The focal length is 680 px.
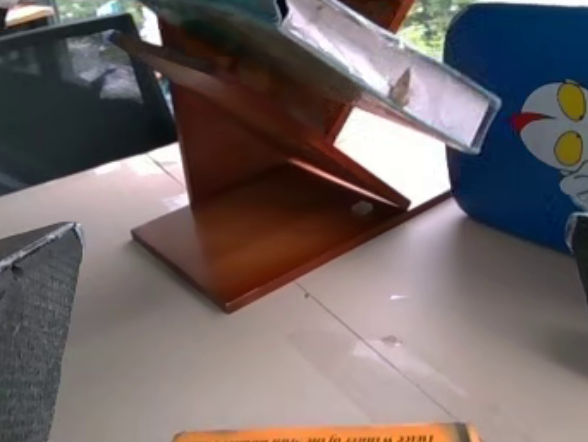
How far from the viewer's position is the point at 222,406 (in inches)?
16.23

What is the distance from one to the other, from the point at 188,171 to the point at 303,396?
28.2 centimetres

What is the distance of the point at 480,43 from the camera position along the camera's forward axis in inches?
19.10

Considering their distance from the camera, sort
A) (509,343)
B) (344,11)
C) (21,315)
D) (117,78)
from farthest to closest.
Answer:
(117,78)
(509,343)
(344,11)
(21,315)

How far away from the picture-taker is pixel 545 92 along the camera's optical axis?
0.453 m

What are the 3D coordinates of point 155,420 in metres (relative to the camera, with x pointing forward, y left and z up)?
(0.409, 0.082, -0.118)

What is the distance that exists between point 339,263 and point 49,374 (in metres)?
0.448

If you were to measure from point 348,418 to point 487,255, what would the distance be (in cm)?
18.5

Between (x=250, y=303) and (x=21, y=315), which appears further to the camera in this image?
(x=250, y=303)

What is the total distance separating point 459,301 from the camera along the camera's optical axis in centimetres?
46.7

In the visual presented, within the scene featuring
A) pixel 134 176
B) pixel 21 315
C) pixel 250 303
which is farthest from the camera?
pixel 134 176

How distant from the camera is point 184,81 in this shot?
21.16 inches

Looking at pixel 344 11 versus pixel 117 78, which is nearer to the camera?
pixel 344 11

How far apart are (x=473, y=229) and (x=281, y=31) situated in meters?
0.319

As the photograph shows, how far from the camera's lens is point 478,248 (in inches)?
20.51

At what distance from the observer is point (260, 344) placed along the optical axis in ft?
1.505

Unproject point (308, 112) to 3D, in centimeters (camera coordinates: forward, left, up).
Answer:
(49.6, -1.1, 8.0)

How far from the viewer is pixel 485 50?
48.2 cm

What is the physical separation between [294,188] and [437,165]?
133 mm

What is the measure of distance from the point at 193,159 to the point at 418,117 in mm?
342

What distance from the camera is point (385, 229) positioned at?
559 millimetres

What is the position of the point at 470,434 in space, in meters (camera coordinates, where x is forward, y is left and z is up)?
(0.339, -0.085, -0.103)

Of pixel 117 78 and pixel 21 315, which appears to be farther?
pixel 117 78
